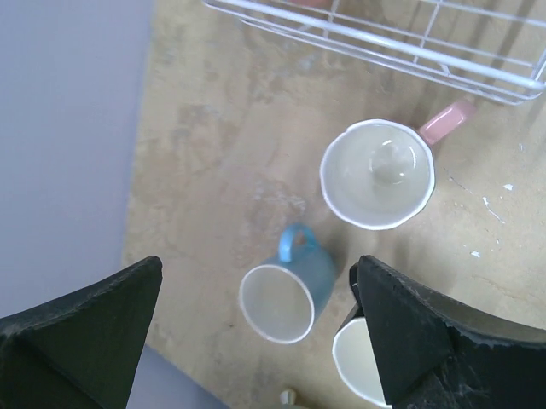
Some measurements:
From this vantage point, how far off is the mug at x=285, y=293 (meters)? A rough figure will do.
It's about 0.37 m away.
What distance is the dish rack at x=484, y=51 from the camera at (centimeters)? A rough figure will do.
The camera is 29 cm from the dish rack at x=484, y=51.
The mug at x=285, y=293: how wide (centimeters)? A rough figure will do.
Probably around 7 cm.
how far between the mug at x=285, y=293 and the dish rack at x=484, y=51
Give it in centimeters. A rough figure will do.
The distance is about 30 cm.
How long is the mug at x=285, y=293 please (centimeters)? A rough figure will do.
It comes to about 12 cm.
